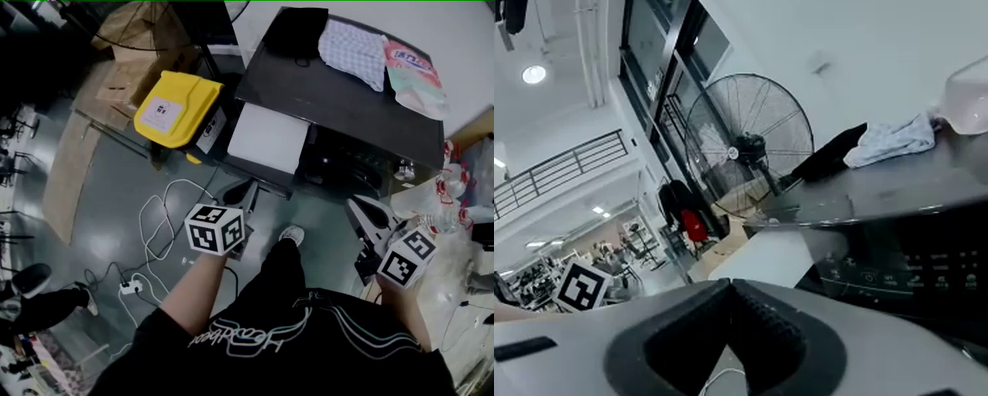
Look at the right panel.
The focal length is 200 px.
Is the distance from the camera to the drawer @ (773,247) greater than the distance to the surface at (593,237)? no
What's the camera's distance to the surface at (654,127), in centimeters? 371.4 cm
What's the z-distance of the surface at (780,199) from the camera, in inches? 19.7 in
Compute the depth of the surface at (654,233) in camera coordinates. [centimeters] 462.8 cm
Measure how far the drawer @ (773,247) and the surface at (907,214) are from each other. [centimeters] 24.5 cm
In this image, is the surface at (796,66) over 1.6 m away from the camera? no
